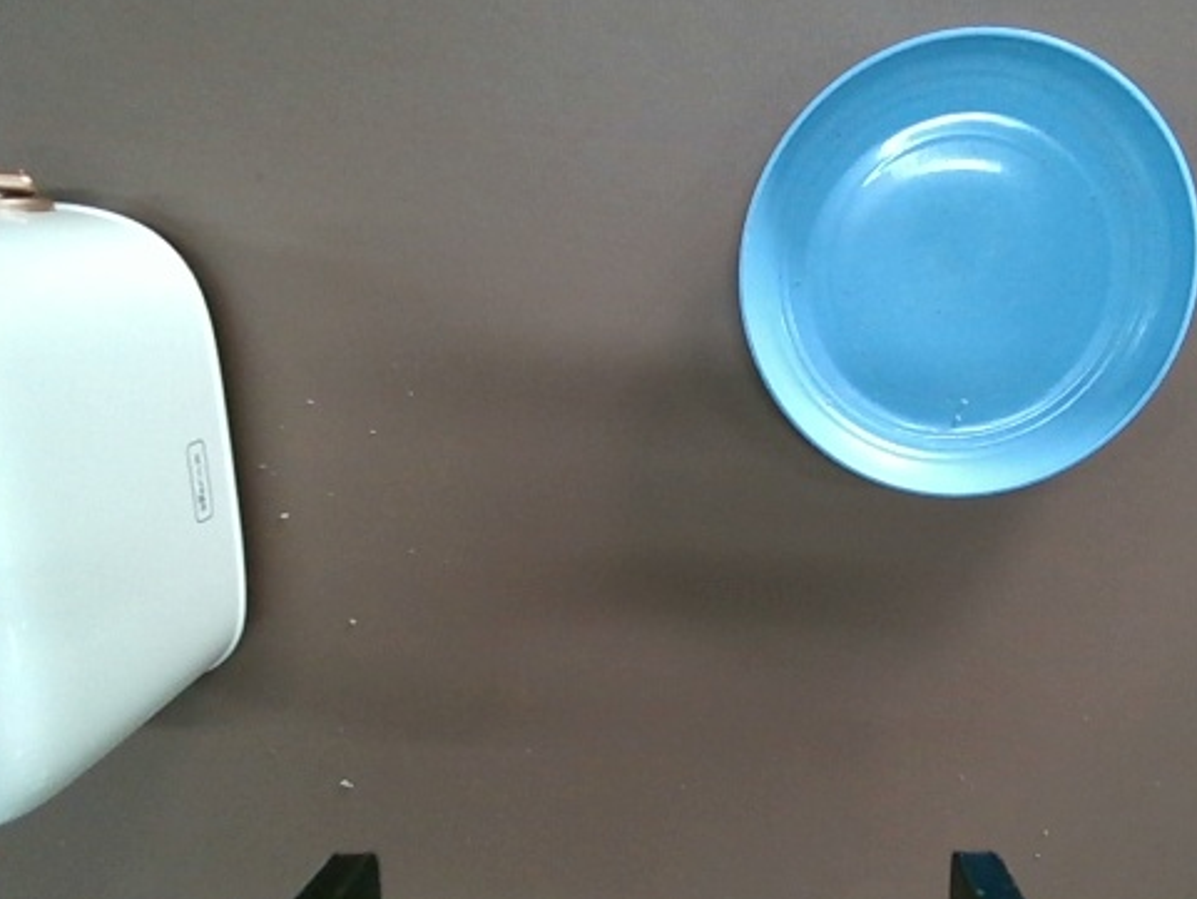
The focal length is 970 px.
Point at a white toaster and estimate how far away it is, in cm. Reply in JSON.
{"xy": [83, 521], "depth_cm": 36.2}
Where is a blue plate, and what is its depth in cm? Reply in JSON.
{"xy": [974, 255], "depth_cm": 43.4}
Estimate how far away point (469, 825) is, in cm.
54.4
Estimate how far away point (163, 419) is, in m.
0.408
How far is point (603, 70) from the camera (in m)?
0.418
